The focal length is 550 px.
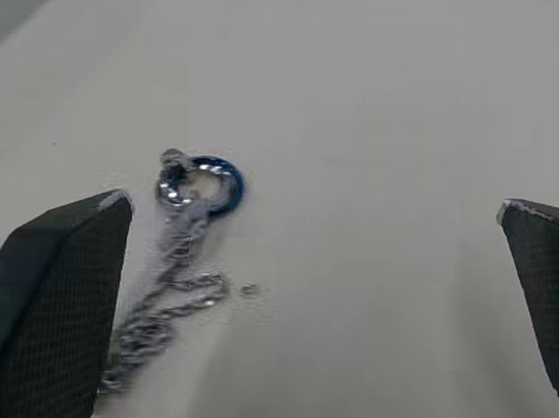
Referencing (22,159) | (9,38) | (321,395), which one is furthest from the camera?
(9,38)

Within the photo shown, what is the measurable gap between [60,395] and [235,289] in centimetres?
6.4

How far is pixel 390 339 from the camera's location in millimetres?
120

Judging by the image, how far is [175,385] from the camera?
11.7 cm

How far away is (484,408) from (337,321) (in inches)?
1.35

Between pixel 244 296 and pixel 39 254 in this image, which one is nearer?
pixel 39 254

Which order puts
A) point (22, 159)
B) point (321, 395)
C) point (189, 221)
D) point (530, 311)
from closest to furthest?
point (530, 311) → point (321, 395) → point (189, 221) → point (22, 159)

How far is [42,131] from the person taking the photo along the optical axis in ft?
0.573

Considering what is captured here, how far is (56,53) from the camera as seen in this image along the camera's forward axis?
207mm

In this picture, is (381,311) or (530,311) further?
(381,311)

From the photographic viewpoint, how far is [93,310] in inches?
3.21

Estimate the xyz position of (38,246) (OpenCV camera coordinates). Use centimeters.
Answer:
(-3.1, 0.5, 7.0)

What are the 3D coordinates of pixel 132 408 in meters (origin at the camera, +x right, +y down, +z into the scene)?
(-0.030, 0.041, 0.114)

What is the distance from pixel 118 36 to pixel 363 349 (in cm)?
15.8

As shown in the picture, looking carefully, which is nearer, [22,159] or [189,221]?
[189,221]

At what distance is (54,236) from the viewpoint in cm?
7.2

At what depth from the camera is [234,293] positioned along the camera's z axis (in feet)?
0.429

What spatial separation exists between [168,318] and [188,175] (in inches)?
1.71

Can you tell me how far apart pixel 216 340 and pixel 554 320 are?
69 millimetres

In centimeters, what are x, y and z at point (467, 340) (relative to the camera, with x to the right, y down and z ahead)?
(3.9, 2.8, 11.6)

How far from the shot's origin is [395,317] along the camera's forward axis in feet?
0.404

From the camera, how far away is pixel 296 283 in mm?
132
